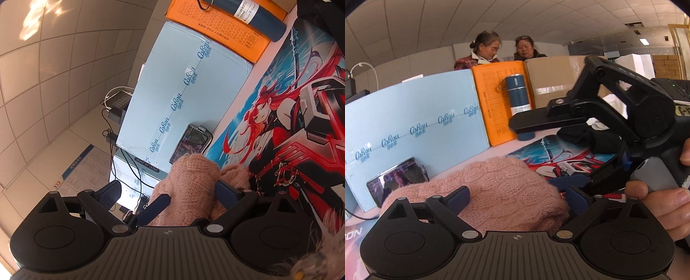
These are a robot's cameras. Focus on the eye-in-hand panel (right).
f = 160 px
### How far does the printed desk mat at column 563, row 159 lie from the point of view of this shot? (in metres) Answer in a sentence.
The printed desk mat at column 563, row 159 sits about 0.342 metres away.

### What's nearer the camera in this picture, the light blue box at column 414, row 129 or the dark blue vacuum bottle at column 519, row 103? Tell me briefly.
Looks like the light blue box.

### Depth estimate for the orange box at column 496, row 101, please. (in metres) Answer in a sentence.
Its depth is about 0.525 metres.

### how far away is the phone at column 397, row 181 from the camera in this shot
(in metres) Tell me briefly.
About 0.316 metres.

